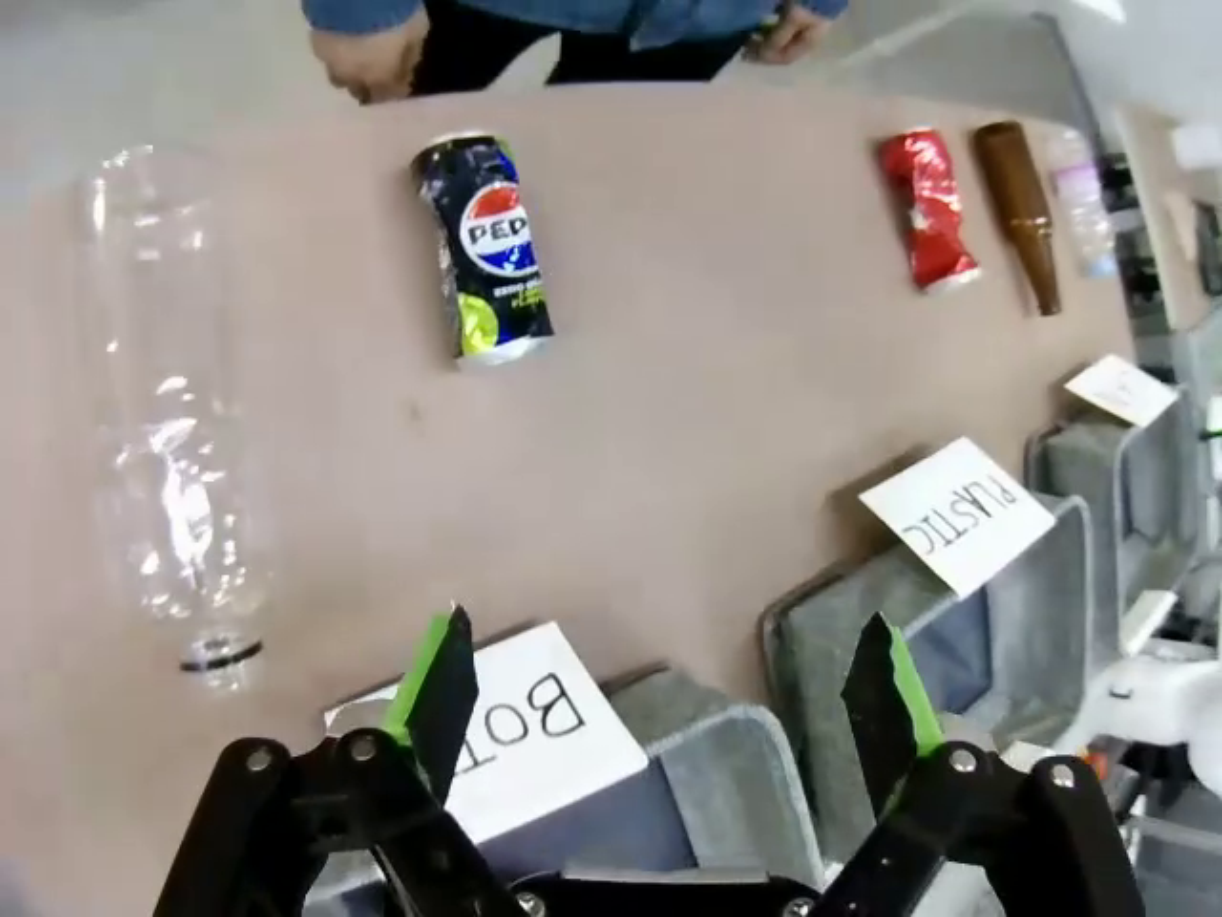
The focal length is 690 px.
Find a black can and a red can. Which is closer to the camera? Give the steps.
Black can: at (482, 243), depth ≈ 31.1 cm
Red can: at (927, 209), depth ≈ 47.1 cm
Comparison: 31.1 < 47.1
Closer: black can
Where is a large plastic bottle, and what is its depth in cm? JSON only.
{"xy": [165, 383], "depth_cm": 28.7}
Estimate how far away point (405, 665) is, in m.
0.340
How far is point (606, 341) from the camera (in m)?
0.390
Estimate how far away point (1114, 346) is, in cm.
68.4
